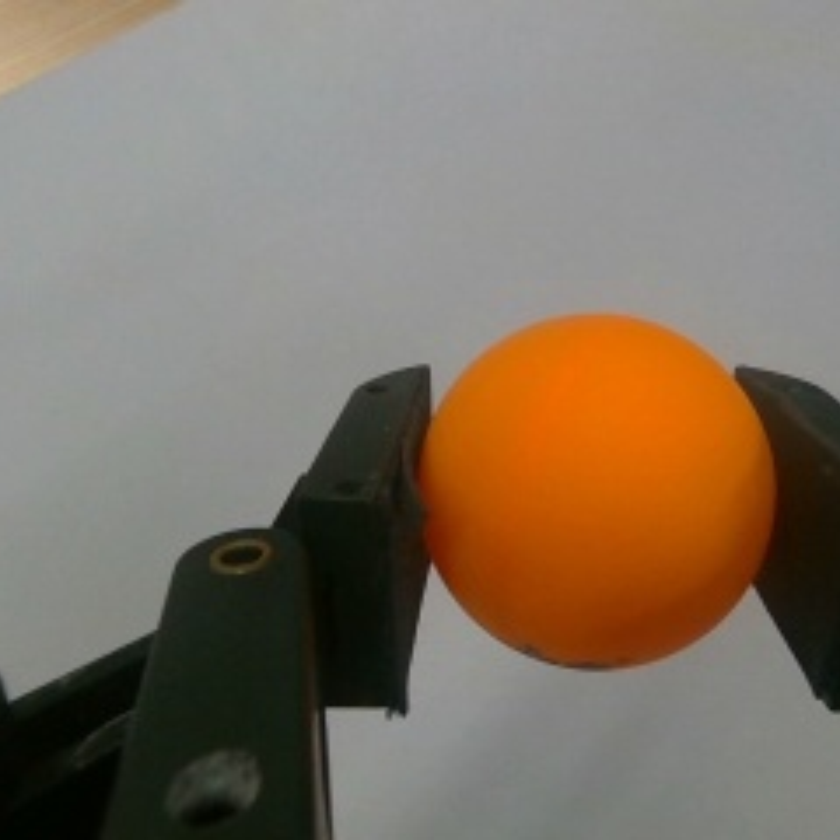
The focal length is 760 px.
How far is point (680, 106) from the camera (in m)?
0.32
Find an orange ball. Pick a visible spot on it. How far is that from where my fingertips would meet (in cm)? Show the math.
Where the fingertips would meet: at (572, 434), depth ≈ 11.2 cm
Orange ball: at (600, 481), depth ≈ 8.1 cm
Ahead = object depth − fingertip depth = 8.1 − 11.2 = -3.1 cm
Right of the fingertips ≈ 0.0 cm
Down from the fingertips ≈ 0.4 cm
Distance = √(ahead² + right² + down²) = √((-3.1)² + 0.0² + 0.4²) = 3.1 cm
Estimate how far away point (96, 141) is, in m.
0.27
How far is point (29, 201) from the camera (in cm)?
25.6
